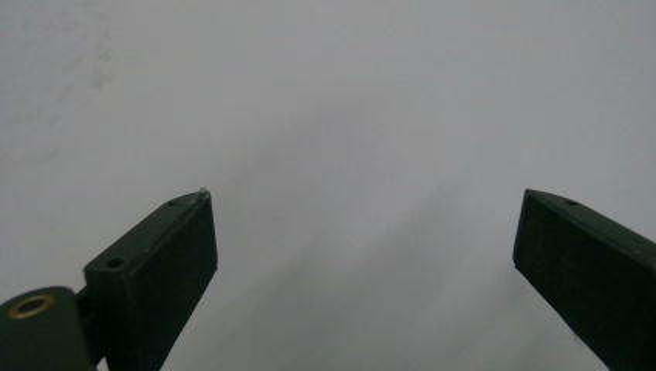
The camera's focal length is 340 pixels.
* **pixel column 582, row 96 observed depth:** 15.5 cm
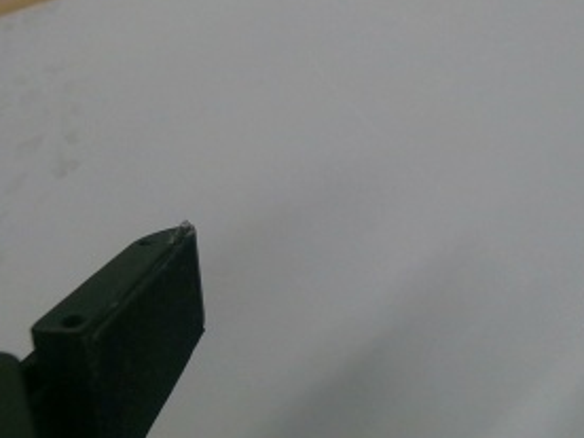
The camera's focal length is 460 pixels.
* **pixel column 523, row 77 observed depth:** 22.9 cm
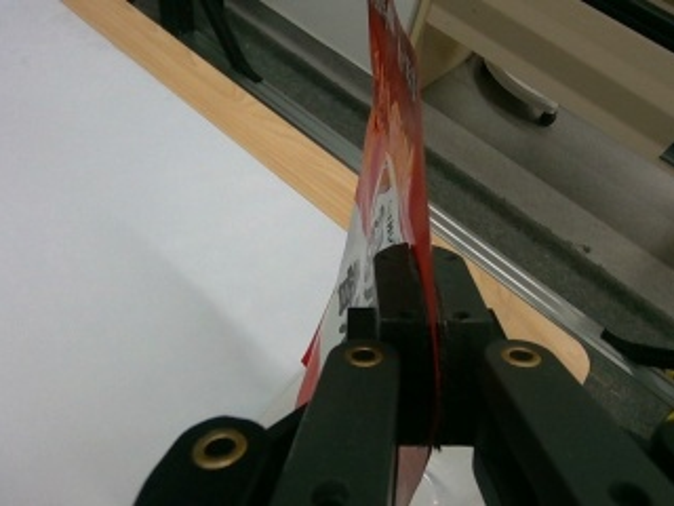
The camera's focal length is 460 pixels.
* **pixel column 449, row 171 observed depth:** 147.5 cm
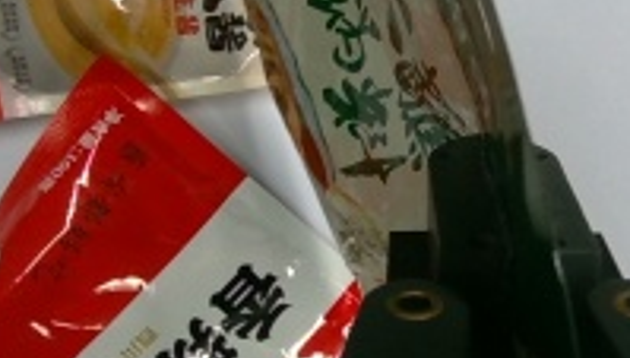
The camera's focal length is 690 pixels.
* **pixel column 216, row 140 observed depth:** 27.7 cm
